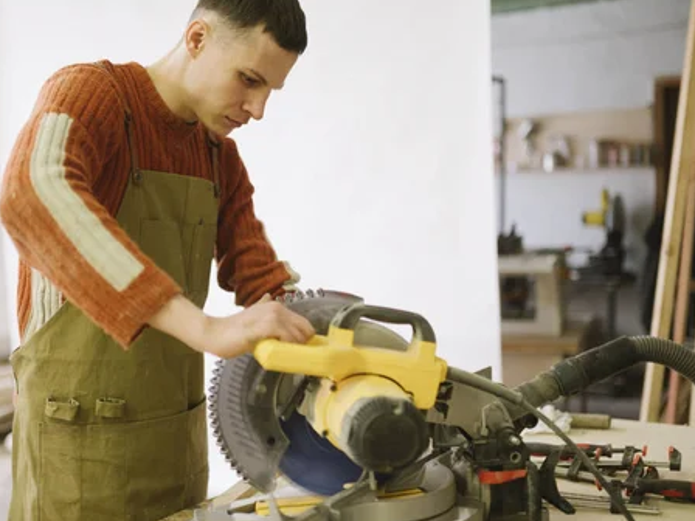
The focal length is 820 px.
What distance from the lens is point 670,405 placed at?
2969mm

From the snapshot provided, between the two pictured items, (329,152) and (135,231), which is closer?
(135,231)

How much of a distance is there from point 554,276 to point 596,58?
102 inches

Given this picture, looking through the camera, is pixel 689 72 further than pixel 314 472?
Yes

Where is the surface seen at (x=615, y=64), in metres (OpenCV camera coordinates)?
(2.02, -1.48, 6.31)

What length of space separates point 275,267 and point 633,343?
2.08 feet

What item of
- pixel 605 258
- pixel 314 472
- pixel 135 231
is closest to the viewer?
pixel 314 472

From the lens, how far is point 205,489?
154cm

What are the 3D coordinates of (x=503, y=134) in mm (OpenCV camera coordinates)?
(1243, -1009, 6623)

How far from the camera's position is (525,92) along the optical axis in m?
6.63

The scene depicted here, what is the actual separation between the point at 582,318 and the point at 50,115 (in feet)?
15.4

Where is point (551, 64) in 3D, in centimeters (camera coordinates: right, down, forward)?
(160, -154, 654)

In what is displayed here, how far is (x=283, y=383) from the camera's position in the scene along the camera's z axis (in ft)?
3.32

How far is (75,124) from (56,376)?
16.9 inches

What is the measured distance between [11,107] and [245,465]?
9.57 feet

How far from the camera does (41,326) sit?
1.29m

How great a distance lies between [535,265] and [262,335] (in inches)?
141

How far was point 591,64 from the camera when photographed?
640 cm

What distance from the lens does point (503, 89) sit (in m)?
6.63

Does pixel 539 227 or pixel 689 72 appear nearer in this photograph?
pixel 689 72

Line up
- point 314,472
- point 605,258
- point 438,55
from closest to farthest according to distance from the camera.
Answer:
point 314,472 → point 438,55 → point 605,258

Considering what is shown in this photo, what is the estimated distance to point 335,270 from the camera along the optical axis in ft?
9.29

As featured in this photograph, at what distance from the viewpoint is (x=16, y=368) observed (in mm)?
1344
